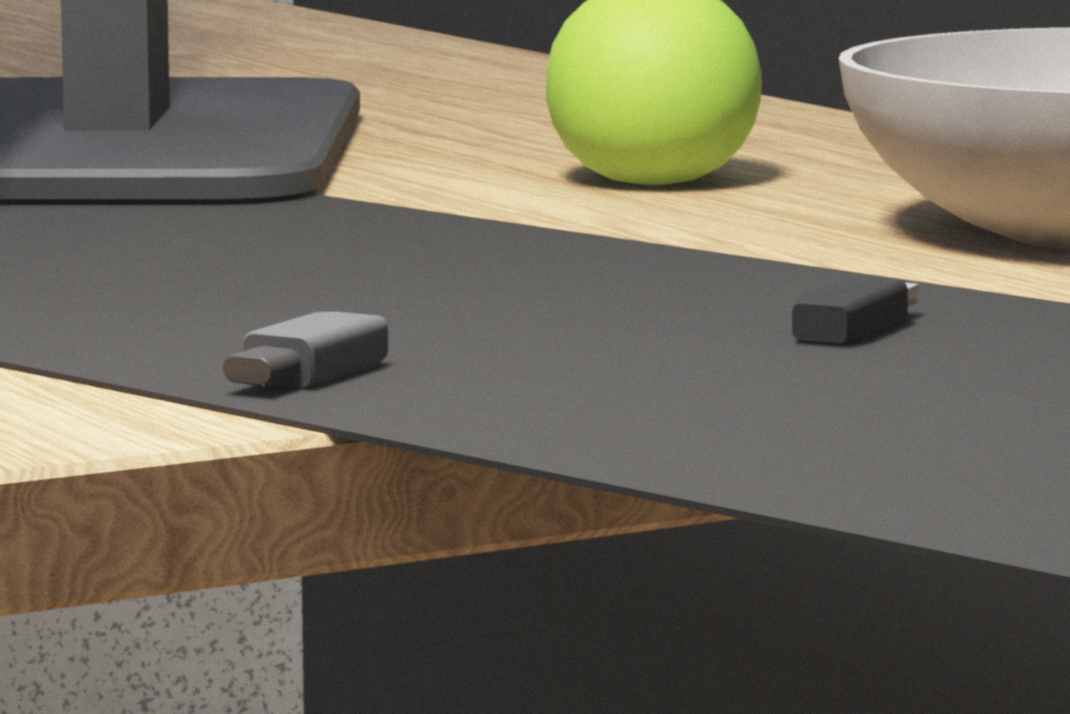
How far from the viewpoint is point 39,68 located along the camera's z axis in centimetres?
145.3

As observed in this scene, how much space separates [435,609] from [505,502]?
1.160m

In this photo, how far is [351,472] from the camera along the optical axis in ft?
2.693

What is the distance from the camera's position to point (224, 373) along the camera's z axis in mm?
850

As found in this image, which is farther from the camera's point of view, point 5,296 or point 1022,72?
point 1022,72

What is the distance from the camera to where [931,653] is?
1.623 metres

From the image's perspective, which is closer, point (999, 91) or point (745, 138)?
point (999, 91)

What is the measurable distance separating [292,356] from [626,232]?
23.8 centimetres

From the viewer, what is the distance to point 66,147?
1.159 meters

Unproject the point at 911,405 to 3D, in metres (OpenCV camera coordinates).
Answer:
(0.077, 0.010, 0.838)

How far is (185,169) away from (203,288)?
0.454 ft

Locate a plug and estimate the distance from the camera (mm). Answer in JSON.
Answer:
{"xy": [309, 350], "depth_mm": 854}

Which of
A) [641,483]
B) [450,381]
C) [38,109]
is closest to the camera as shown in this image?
[641,483]

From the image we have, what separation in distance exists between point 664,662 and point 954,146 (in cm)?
81.6

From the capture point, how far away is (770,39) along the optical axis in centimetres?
168.4

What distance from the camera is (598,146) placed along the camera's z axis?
3.748ft

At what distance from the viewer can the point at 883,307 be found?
3.002ft

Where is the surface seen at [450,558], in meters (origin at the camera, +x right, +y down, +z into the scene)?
(-0.041, 0.097, 1.976)
